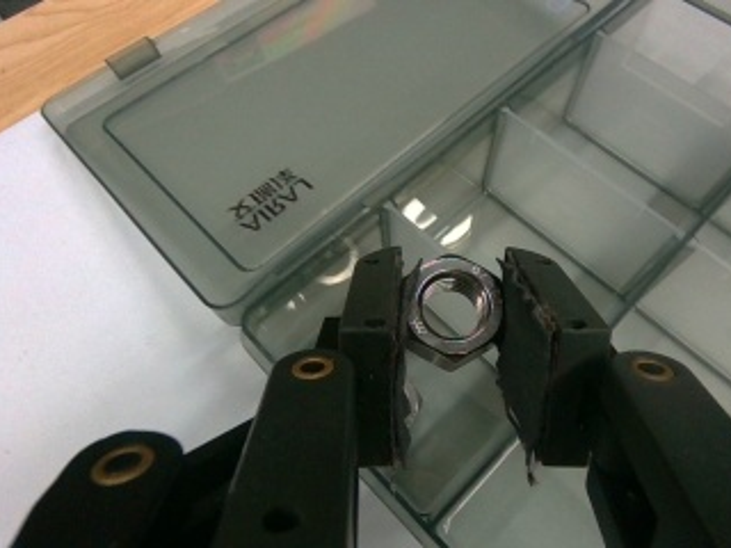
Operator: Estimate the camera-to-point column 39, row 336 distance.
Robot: 0.17 m
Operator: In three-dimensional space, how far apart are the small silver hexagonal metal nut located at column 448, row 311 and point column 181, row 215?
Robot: 0.10 m
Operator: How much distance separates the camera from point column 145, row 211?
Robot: 0.18 m
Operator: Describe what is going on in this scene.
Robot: A black two-fingered gripper is holding a metal hex nut between its jaws. Behind it, a translucent grey plastic box with several compartments lies open, with its lid folded back. The box rests on a white surface, with a wood-coloured surface visible in the corner.
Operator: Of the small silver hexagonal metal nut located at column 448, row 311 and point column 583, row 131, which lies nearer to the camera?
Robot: The small silver hexagonal metal nut located at column 448, row 311
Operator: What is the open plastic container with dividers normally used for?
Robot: Sorting and storing small parts
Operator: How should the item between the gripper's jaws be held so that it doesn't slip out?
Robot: Firmly, by its opposite outer sides
